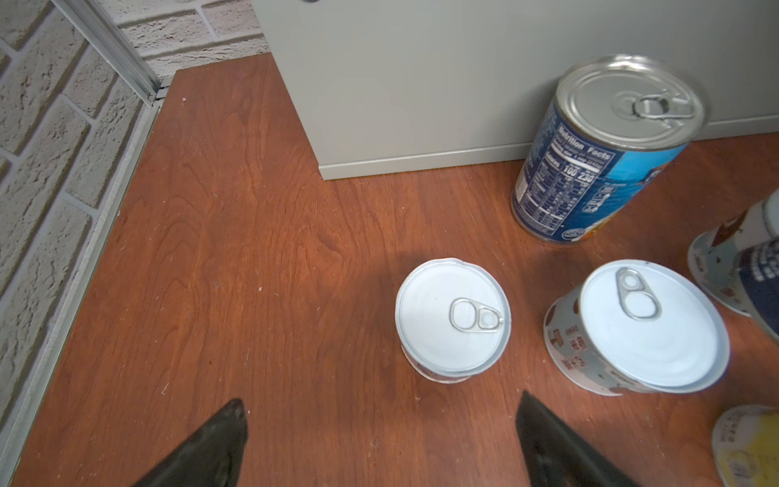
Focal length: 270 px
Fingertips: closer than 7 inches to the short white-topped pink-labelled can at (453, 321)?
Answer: Yes.
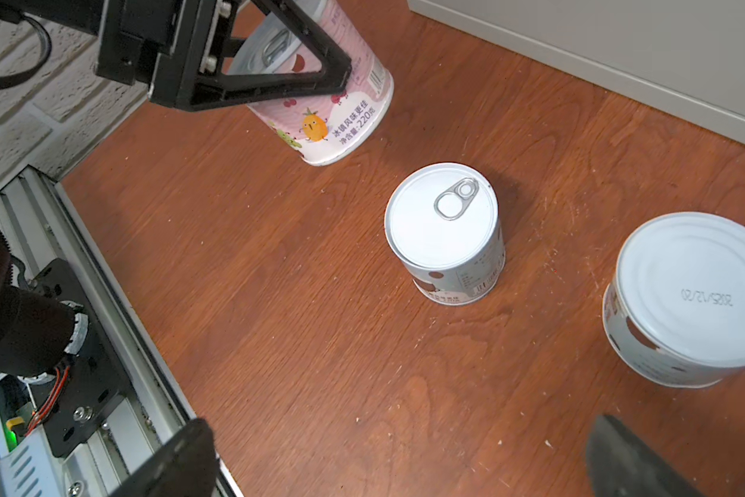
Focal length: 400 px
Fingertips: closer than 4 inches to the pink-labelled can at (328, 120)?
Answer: No.
